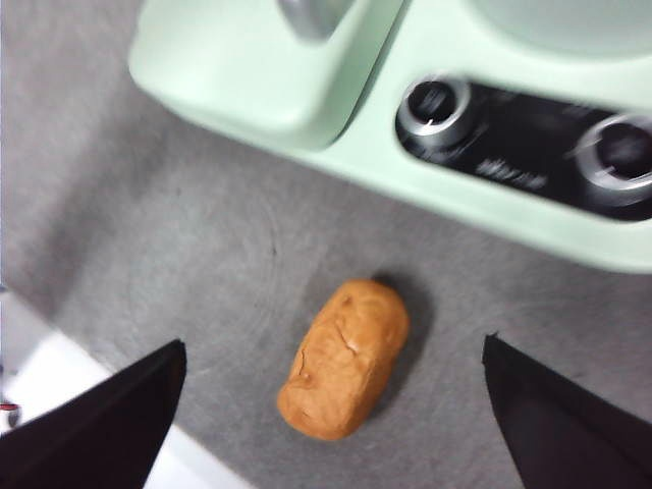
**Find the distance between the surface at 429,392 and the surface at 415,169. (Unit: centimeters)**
I get 12.9 cm.

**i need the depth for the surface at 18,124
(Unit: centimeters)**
Around 50.1 cm.

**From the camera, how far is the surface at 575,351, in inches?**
Roughly 9.5 in from the viewpoint.

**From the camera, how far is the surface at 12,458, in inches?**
It's about 2.8 in away.

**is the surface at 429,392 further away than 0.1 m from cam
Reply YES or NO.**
YES

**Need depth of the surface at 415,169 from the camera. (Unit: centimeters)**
Roughly 24.0 cm.

